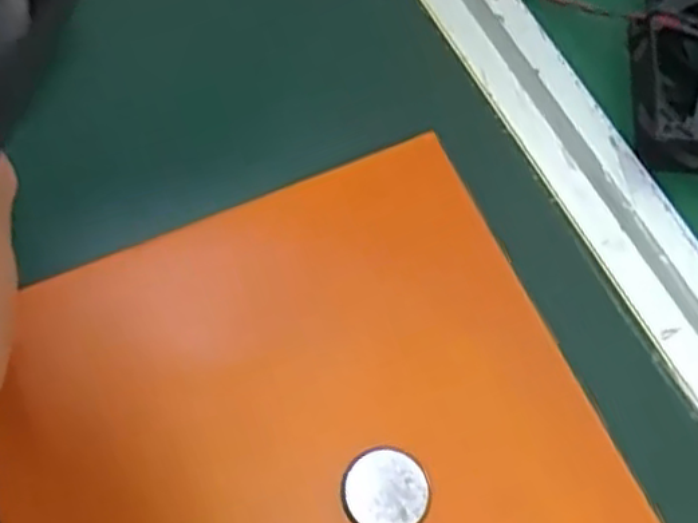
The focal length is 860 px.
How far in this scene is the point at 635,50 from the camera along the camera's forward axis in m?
0.390

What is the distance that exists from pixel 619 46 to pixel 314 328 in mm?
199

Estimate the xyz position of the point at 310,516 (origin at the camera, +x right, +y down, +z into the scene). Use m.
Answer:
(-0.013, 0.085, 0.283)

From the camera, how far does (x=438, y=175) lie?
33.5 cm

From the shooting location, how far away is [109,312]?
0.308 metres

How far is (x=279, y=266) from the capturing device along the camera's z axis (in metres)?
0.319

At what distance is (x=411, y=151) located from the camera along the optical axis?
34.1cm

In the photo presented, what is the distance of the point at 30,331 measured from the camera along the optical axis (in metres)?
0.300

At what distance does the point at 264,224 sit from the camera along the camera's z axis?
325mm

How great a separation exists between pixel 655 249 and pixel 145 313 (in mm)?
206

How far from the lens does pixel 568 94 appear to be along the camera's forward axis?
1.249ft

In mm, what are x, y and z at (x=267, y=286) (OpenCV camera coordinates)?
(-30, 10, 316)

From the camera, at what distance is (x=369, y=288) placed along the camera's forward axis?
317mm

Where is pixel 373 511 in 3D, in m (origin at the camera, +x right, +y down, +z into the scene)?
(0.008, 0.084, 0.284)
